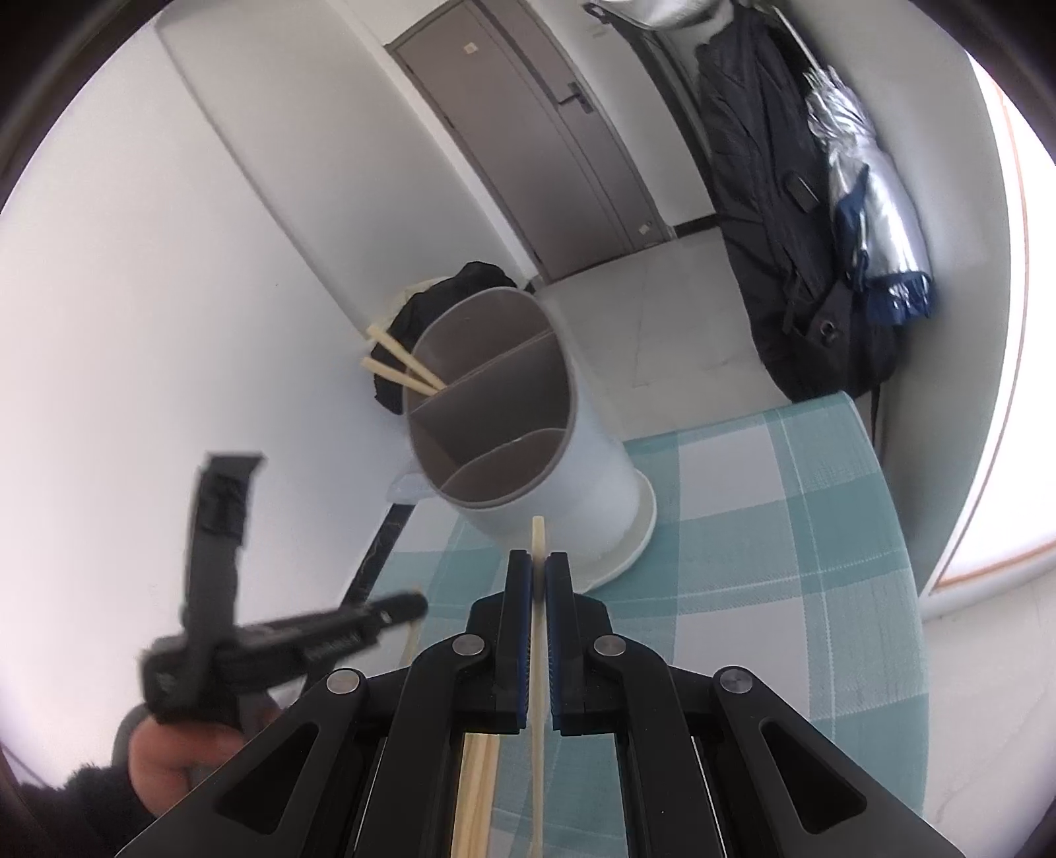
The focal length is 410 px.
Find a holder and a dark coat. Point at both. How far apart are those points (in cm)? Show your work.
Holder: pixel (581, 462), depth ≈ 20.8 cm
Dark coat: pixel (759, 198), depth ≈ 26.0 cm
Difference in the image plane ≈ 28.2 cm
Depth difference = 26.0 − 20.8 = 5.2 cm
Distance = √(difference in the image plane² + depth difference²) = √(28.2² + 5.2²) = 28.7 cm
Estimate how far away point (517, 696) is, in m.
0.067
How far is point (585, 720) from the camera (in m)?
0.064
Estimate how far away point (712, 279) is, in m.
1.435
